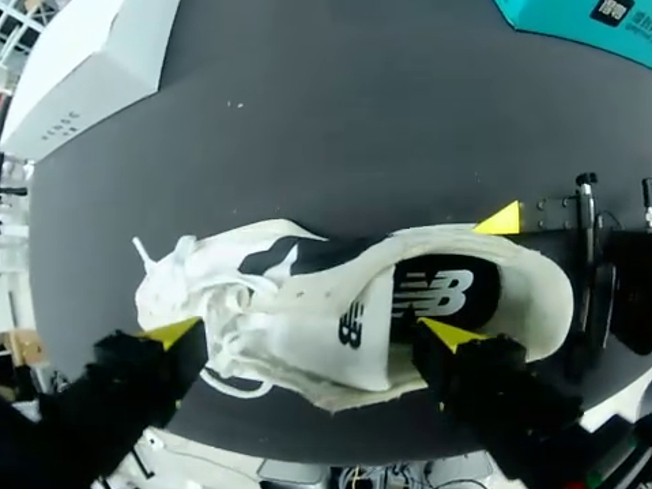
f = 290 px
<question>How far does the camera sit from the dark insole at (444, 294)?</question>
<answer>6.6 inches.</answer>
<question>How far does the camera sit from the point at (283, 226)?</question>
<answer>8.5 inches.</answer>
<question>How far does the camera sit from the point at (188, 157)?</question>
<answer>9.7 inches.</answer>
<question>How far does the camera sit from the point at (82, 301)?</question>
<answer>11.0 inches.</answer>
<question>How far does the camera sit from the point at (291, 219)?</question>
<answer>8.9 inches.</answer>
